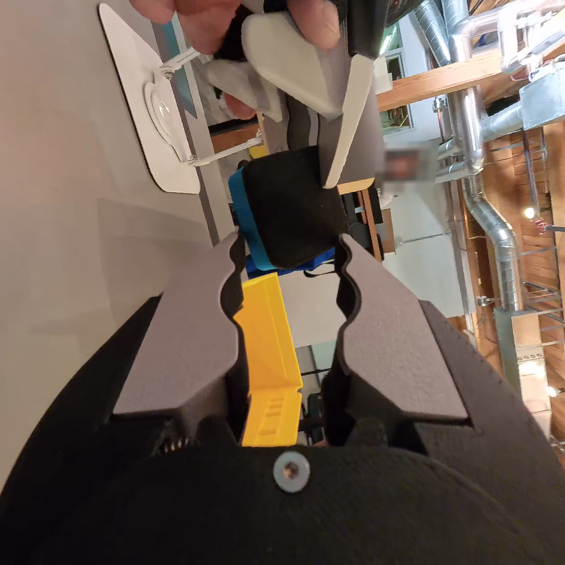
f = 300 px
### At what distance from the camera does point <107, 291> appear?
about 26.7 cm

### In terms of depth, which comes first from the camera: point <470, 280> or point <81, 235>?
point <81, 235>

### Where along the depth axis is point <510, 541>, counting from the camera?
about 4.4 cm

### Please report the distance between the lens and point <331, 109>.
about 12.5 cm

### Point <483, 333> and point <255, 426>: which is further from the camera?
point <483, 333>

